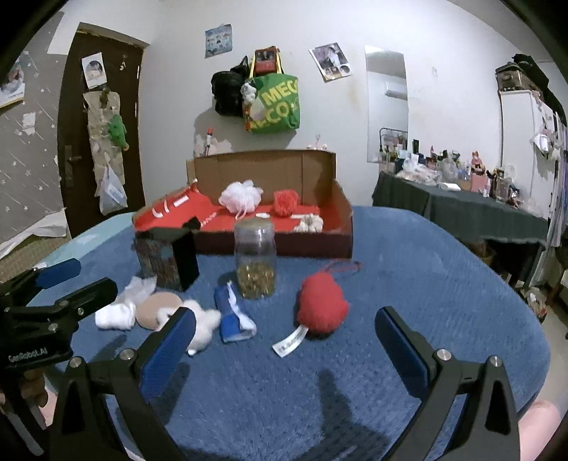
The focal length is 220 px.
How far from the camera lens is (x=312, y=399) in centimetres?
11.9

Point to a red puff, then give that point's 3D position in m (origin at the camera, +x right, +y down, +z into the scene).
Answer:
(286, 201), at (0.003, -0.091, 0.442)

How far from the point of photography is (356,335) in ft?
0.561

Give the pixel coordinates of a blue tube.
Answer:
[233,316]

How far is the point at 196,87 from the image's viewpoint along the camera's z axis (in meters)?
1.141

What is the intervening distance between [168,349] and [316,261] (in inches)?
9.30

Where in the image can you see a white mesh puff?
(240,197)

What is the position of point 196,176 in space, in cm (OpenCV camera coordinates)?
(-23.0, -18.4, 51.6)

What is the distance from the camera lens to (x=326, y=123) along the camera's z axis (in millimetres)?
1204

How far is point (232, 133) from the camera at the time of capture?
1288mm

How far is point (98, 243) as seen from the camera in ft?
1.215

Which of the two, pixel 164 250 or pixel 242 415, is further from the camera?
pixel 164 250

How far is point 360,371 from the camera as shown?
137mm

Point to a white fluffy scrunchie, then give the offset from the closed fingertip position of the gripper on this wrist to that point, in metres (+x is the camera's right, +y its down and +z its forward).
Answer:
(204, 325), offset (-0.069, 0.030, 0.038)

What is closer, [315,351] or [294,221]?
[315,351]

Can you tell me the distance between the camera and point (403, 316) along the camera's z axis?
18.6 cm

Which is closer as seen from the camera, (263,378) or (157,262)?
(263,378)

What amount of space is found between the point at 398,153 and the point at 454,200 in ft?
1.933

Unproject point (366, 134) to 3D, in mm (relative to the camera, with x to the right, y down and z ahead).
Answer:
(526, -722, 1203)

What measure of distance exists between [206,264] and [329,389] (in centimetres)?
22.4

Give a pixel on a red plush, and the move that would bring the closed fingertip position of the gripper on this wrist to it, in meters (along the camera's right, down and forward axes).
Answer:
(321, 307), offset (0.029, 0.014, 0.042)

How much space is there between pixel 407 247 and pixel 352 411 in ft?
0.955

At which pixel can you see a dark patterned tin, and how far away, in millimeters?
[167,257], 214 millimeters
